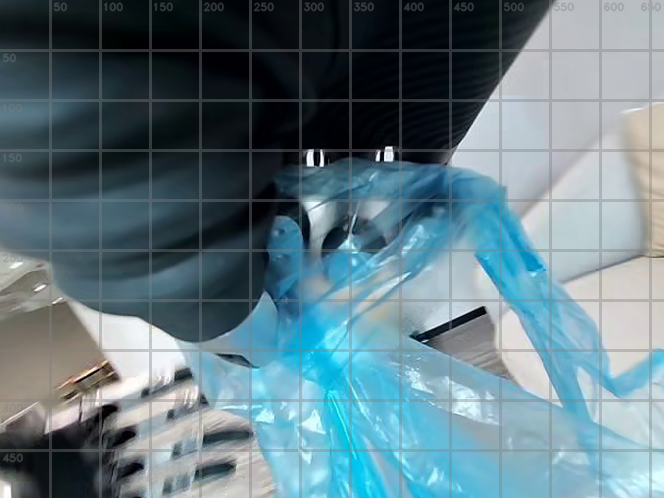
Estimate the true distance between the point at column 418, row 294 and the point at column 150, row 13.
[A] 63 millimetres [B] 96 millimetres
B

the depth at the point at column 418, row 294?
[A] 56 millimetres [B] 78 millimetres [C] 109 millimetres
C

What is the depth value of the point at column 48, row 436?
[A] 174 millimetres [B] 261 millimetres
A

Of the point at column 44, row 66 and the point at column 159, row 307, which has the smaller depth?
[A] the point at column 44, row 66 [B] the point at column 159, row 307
A

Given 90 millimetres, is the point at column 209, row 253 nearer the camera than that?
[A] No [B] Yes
B

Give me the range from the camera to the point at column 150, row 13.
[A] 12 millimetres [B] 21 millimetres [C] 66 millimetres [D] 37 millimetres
D

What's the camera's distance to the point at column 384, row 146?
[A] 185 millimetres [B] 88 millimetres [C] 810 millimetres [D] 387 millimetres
B

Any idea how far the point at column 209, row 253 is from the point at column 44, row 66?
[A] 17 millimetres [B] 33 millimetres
B

